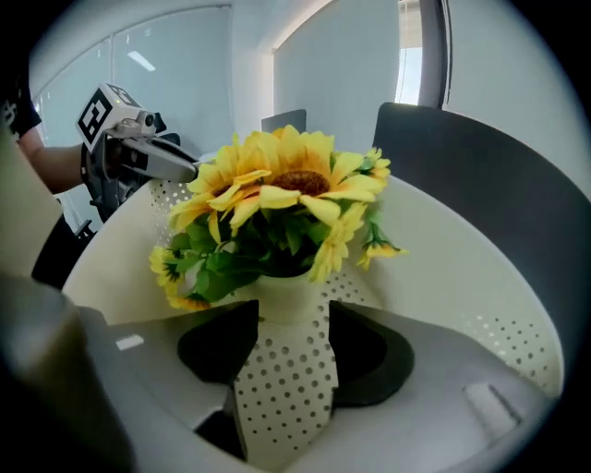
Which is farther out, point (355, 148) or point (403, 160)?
point (355, 148)

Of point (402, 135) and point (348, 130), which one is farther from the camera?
point (348, 130)

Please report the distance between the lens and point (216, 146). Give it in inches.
45.5 inches

